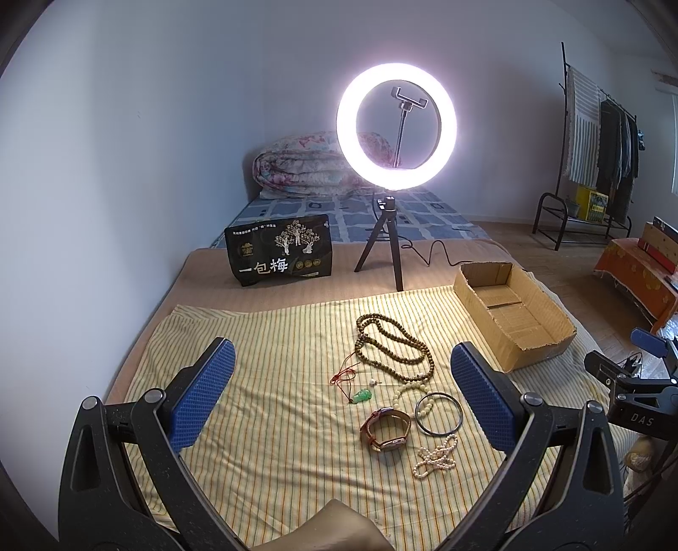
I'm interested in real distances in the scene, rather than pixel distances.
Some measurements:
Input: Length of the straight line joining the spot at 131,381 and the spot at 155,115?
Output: 58 cm
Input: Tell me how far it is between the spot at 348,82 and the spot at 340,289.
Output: 154 cm
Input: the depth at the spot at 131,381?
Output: 31 cm
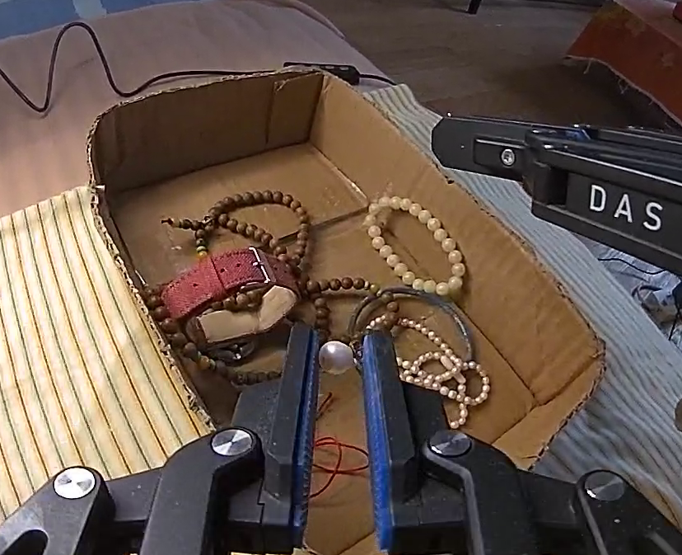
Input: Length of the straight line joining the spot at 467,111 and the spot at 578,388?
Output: 102 cm
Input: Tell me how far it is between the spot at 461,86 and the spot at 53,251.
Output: 115 cm
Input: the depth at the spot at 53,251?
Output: 26 cm
